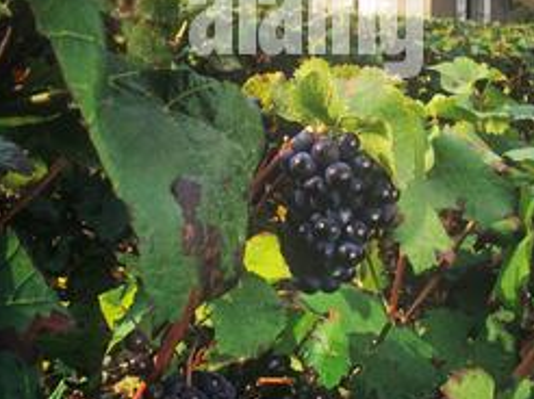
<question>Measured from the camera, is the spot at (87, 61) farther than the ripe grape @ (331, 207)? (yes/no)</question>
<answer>no</answer>
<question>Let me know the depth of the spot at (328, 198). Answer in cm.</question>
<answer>93.8 cm</answer>
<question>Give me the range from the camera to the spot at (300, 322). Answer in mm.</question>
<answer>996 mm</answer>
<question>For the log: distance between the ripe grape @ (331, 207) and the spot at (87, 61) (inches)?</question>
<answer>8.5 in</answer>
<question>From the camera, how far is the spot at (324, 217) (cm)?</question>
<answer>93.8 cm</answer>
